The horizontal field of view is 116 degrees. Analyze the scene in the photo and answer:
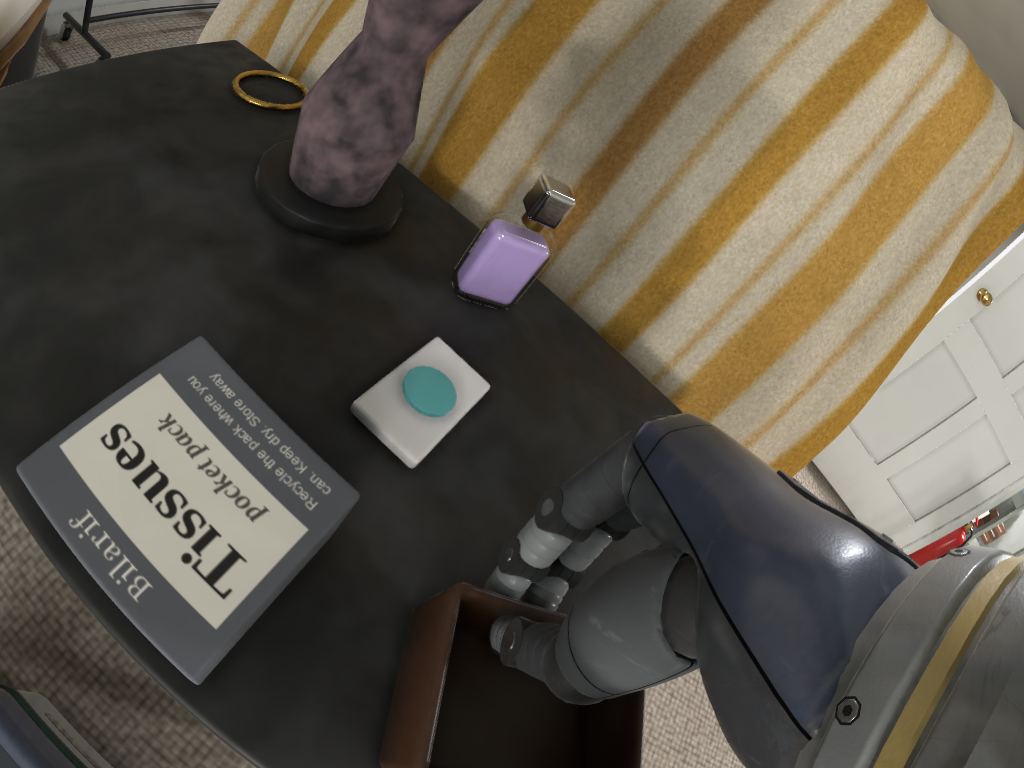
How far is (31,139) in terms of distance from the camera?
0.184m

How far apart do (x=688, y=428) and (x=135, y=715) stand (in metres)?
0.765

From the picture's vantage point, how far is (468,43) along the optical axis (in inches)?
14.76

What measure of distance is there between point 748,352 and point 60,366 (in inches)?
18.11

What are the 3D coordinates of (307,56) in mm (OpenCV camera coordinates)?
(-197, -316, 391)

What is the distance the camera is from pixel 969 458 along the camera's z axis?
1.525m

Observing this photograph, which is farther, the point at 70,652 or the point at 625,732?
the point at 70,652

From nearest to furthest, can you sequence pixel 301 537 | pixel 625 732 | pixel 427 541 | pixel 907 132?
pixel 301 537, pixel 625 732, pixel 427 541, pixel 907 132

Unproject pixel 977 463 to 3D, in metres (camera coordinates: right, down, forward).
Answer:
(1.995, 0.341, 1.509)

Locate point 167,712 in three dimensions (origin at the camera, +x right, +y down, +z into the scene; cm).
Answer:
(-46.4, 44.3, 47.1)

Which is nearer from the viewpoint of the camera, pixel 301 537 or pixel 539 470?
pixel 301 537

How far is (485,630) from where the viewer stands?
19.0 cm

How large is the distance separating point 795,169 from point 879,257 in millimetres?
102

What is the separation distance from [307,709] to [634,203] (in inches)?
15.84

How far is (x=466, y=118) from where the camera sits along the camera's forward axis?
388mm

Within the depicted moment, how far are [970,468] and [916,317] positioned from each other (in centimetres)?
207.1

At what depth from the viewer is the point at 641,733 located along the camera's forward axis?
15.8 cm

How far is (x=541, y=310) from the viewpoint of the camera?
349mm

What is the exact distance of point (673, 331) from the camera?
16.43 inches

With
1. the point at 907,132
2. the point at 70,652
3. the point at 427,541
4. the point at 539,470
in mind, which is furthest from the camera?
the point at 70,652

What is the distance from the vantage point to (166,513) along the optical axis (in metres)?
0.117

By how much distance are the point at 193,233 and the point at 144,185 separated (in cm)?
5.2

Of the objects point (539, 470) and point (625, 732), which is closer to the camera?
point (625, 732)
